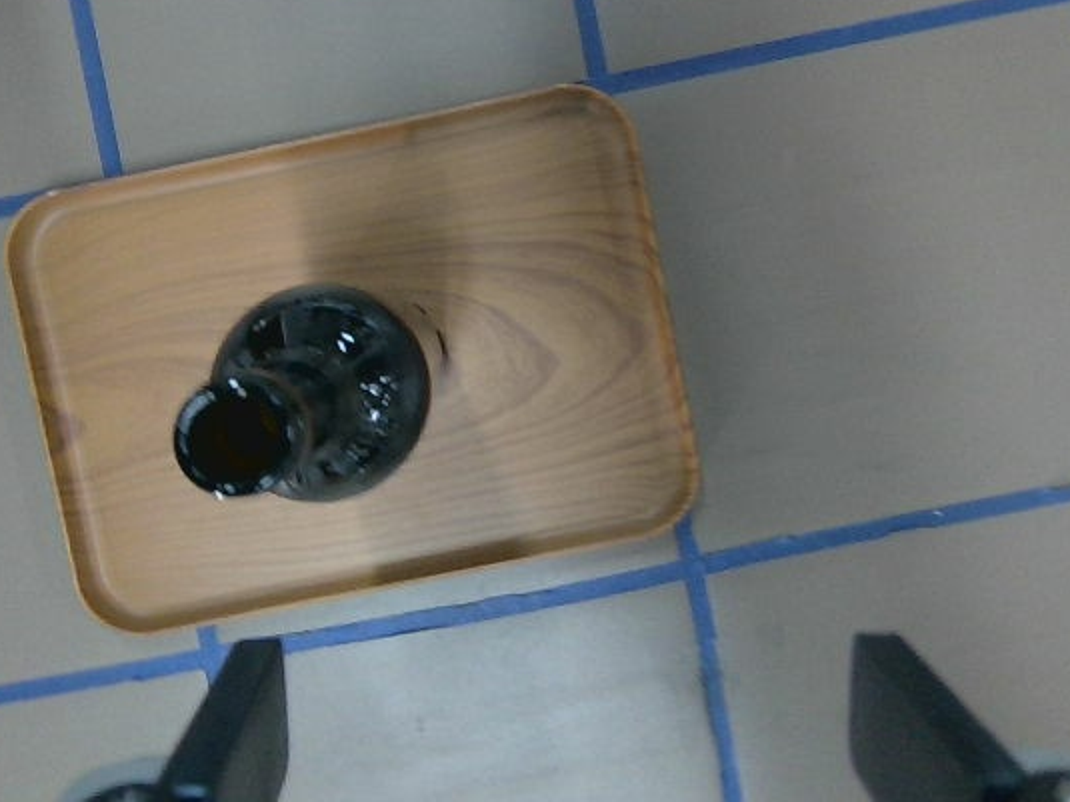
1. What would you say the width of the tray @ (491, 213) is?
22.1 cm
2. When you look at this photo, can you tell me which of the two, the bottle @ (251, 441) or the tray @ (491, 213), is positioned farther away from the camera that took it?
the tray
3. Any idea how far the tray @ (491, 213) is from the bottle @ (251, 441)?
24.2 cm
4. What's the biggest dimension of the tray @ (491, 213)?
31.2 cm
